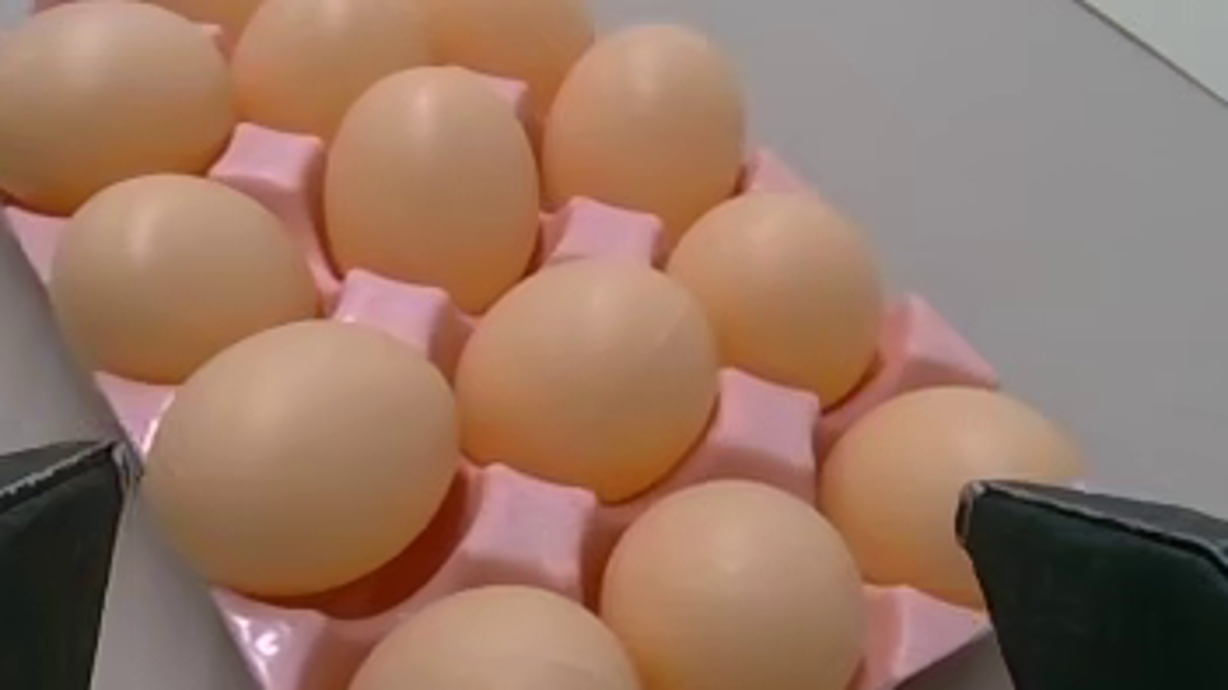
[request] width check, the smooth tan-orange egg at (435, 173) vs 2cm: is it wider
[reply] yes
